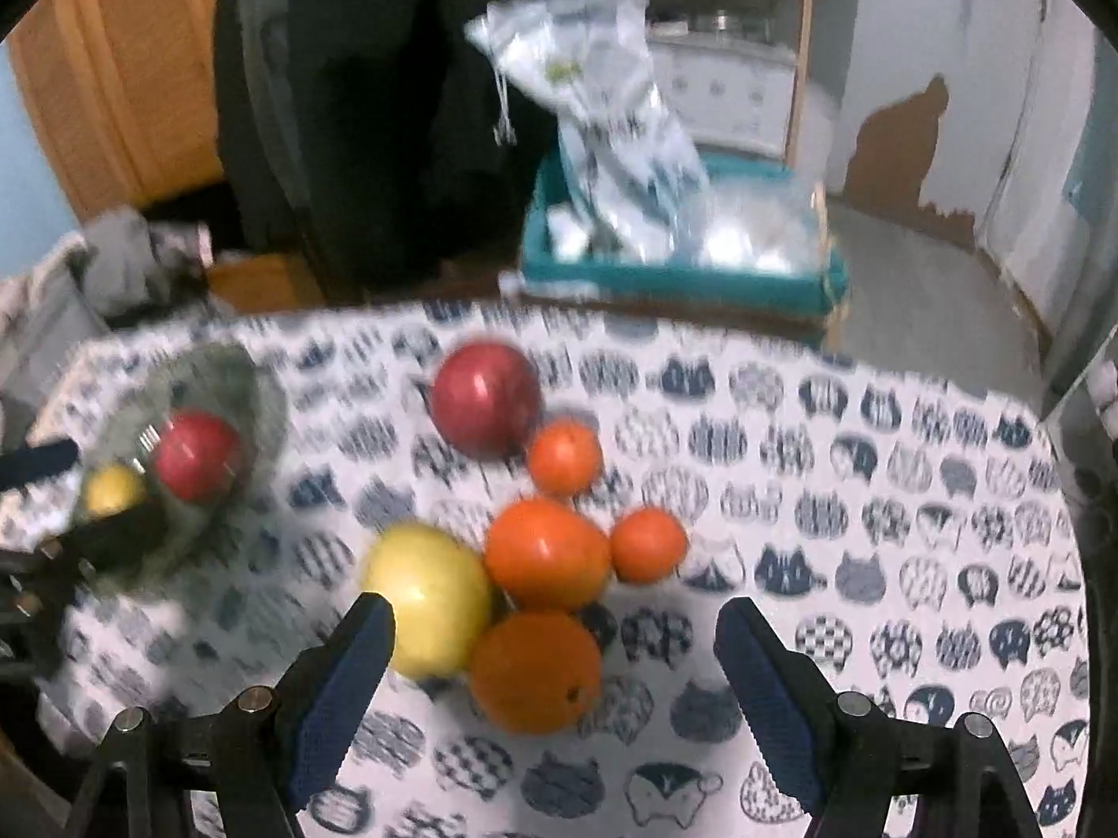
If the picture were flipped upside down, would the large orange at column 536, row 665 be above the red apple at column 485, row 395?
A. yes B. no
Answer: A
With columns numbered from the right edge, is the column shift that would bring the cloth at column 891, row 516 to the centre positive or negative?
A. positive B. negative
Answer: A
Sorting the red apple at column 485, row 395 and the large orange at column 536, row 665 by pixel row counted from the top, largest first, which ends up first in the list: the large orange at column 536, row 665 or the red apple at column 485, row 395?
A. the large orange B. the red apple
Answer: A
